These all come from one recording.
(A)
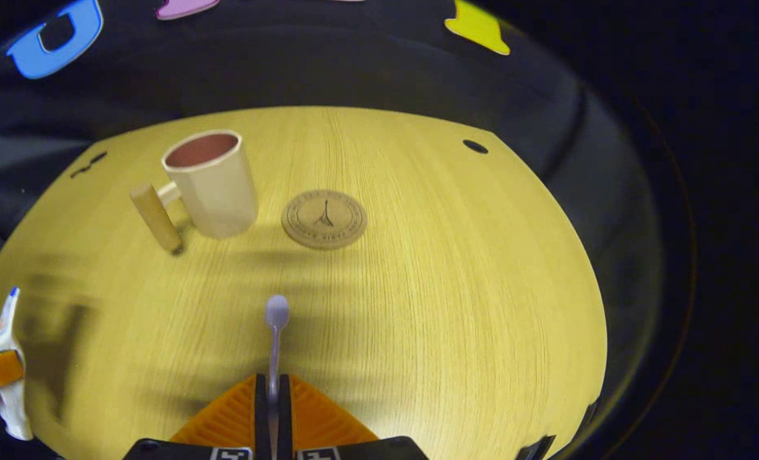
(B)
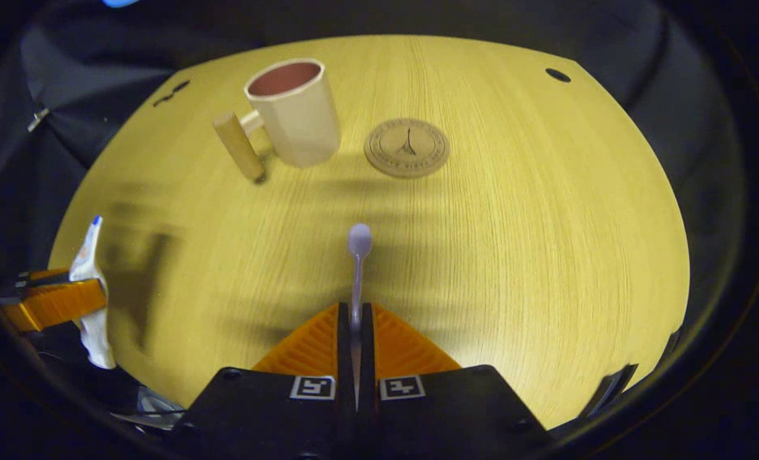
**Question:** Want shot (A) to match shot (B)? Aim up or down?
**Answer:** Down.

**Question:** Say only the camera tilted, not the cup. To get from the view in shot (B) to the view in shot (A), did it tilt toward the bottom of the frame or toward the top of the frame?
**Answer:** Toward the top of the frame.

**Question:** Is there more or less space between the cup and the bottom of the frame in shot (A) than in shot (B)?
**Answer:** Less.

